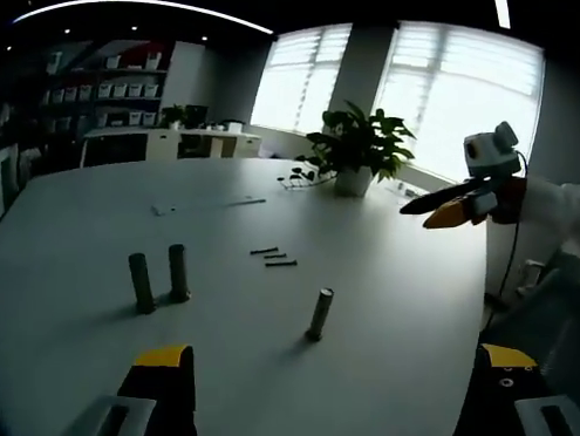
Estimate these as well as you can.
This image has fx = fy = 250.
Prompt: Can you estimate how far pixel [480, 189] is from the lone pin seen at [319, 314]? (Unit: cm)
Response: 24.7 centimeters

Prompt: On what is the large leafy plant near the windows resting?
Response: The large leafy plant is in a pot resting on the table.

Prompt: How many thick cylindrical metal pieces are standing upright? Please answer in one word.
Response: Three

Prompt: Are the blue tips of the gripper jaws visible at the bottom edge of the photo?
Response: The tips of the gripper jaws at the bottom edge are visible, but they are yellow rather than blue.

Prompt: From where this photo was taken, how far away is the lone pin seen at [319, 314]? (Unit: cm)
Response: 23.3 centimeters

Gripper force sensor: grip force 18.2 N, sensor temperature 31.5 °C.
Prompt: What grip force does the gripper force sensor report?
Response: 18.2 N

